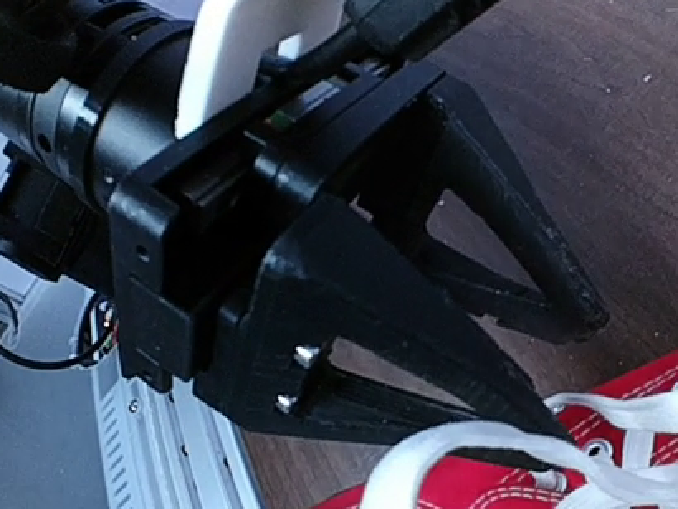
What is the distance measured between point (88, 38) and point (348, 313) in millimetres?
101

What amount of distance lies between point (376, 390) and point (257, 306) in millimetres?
43

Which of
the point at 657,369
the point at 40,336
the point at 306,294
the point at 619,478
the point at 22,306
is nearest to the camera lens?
the point at 306,294

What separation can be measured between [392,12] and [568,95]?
0.721 ft

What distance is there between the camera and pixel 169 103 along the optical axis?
12.3 centimetres

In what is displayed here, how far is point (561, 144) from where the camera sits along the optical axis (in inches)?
10.12

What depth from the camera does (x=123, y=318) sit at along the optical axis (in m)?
0.12

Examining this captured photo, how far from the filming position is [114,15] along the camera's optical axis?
0.454ft

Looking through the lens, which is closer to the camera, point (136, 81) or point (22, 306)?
point (136, 81)

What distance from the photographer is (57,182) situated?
357mm

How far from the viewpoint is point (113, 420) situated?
0.38m

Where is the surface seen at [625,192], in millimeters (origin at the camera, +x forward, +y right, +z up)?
(223, 125, 29)

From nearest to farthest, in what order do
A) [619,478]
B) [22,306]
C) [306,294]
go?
[306,294], [619,478], [22,306]

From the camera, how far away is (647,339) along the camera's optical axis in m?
0.19

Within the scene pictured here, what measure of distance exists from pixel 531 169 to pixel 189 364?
0.662 feet

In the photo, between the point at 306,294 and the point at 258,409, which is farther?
the point at 258,409

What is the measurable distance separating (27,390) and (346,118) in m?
0.54

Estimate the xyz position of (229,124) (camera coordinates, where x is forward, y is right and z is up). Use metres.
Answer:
(0.107, -0.022, 0.025)

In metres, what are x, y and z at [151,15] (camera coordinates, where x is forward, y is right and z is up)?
(0.143, -0.053, 0.067)

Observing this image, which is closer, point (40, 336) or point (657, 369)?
point (657, 369)

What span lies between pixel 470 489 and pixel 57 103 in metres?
0.15

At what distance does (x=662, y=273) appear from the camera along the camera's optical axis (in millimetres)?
197

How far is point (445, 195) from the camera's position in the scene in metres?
0.29
